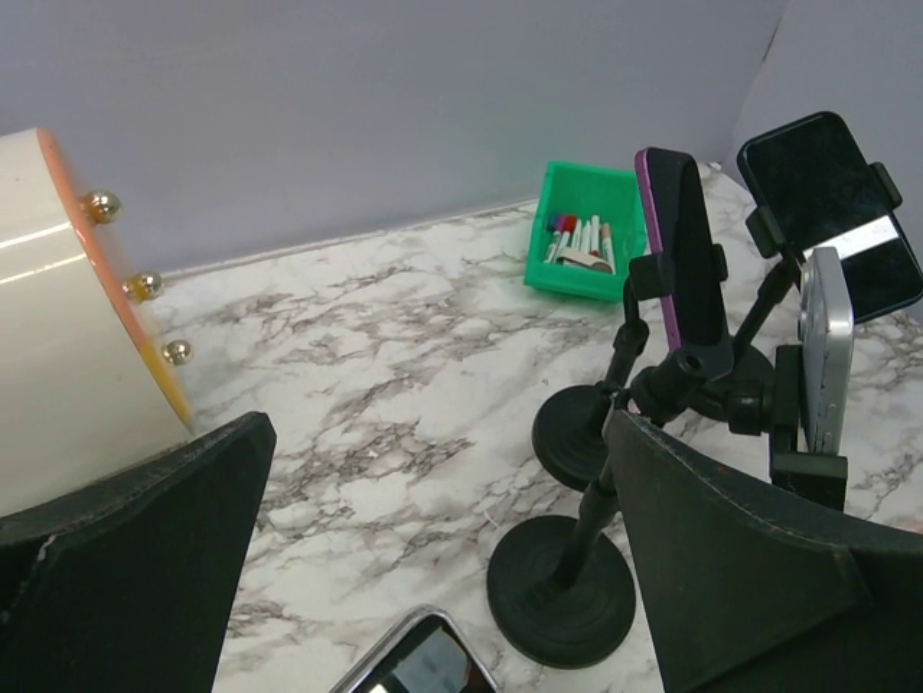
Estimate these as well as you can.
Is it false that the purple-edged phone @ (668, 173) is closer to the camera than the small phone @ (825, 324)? yes
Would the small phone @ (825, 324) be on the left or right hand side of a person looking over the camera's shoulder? right
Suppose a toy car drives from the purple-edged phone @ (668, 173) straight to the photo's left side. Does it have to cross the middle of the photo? yes
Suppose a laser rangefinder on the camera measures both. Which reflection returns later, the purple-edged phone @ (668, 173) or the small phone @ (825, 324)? the purple-edged phone
